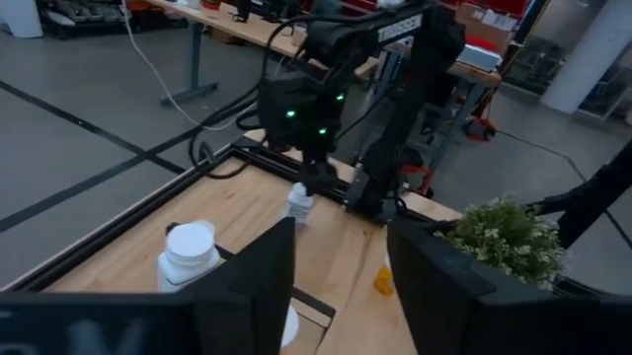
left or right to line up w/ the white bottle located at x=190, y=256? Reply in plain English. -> From the hand's current position, the white bottle located at x=190, y=256 is to the left.
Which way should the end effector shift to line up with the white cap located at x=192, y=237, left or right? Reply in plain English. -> The white cap located at x=192, y=237 lies to the gripper's left.
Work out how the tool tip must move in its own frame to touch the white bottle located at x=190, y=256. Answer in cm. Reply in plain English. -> The hand-frame displacement from the fingertips to the white bottle located at x=190, y=256 is 11.6 centimetres to the left, 9.4 centimetres down and 12.9 centimetres forward.
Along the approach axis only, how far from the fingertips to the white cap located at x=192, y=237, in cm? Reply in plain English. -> The approach depth from the fingertips to the white cap located at x=192, y=237 is about 14.8 centimetres.
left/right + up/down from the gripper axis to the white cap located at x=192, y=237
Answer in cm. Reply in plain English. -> The sideways and vertical offset from the gripper's axis to the white cap located at x=192, y=237 is 12.1 centimetres to the left and 8.7 centimetres down.
